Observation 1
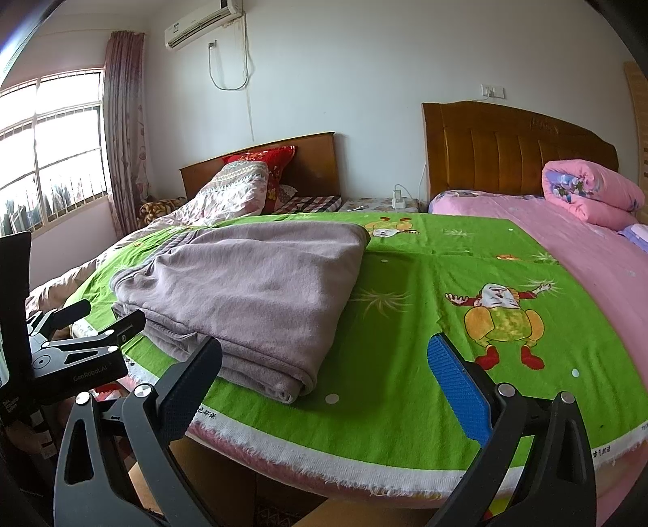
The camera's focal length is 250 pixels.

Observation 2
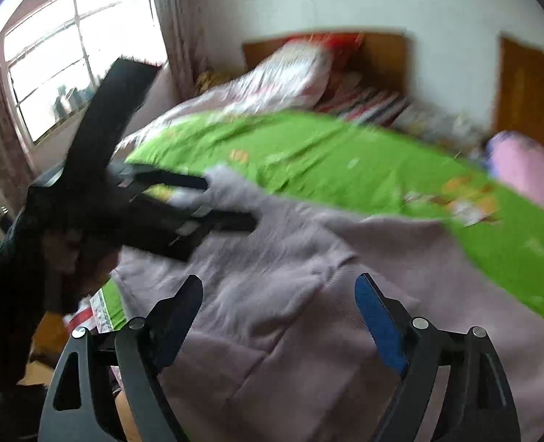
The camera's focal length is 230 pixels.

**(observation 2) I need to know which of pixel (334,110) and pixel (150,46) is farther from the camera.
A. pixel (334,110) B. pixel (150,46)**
B.

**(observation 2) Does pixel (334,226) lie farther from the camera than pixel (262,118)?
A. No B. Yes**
A.

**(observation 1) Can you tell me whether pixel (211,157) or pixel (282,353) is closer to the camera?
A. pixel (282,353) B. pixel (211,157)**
A.

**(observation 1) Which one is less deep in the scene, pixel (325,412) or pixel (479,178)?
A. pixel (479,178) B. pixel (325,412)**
B.

